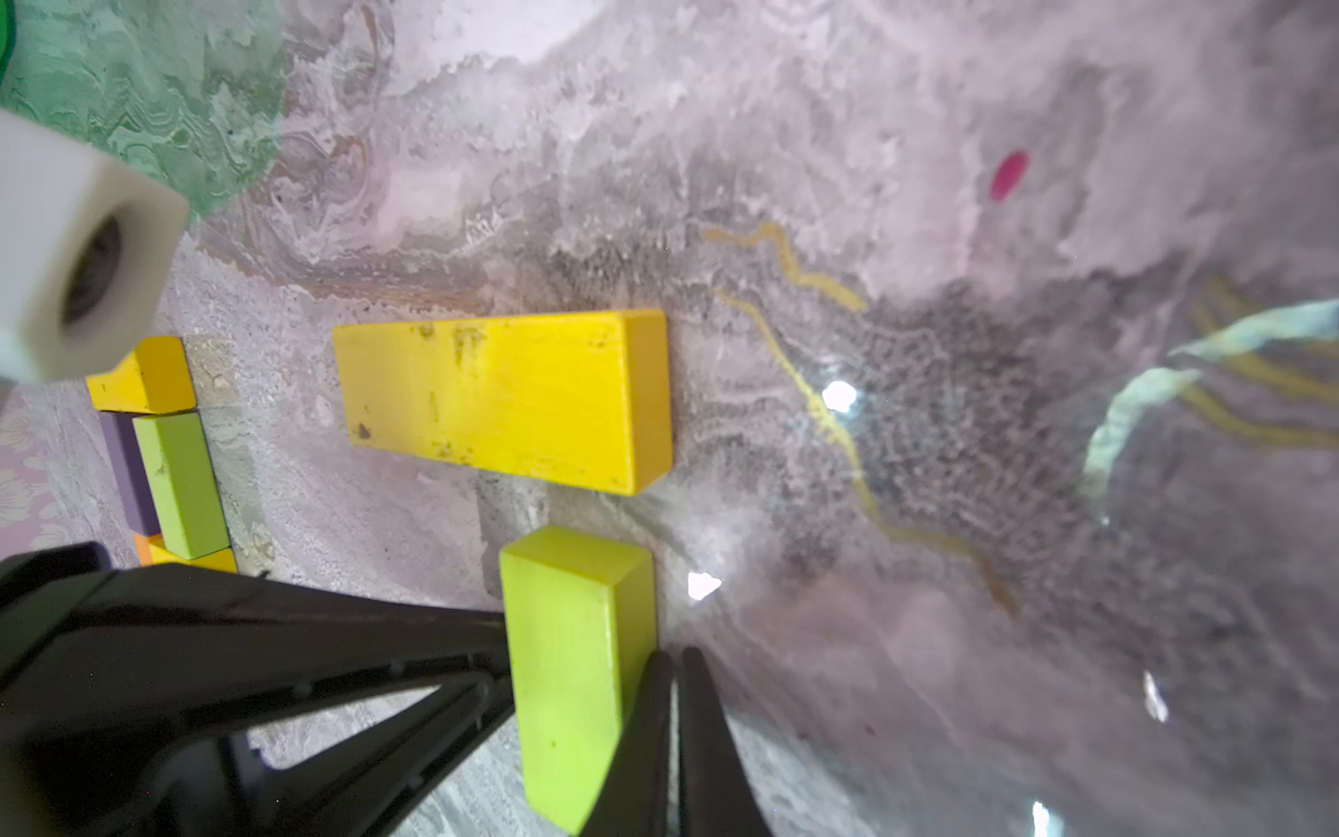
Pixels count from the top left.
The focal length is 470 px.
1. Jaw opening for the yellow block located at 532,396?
2.8 cm
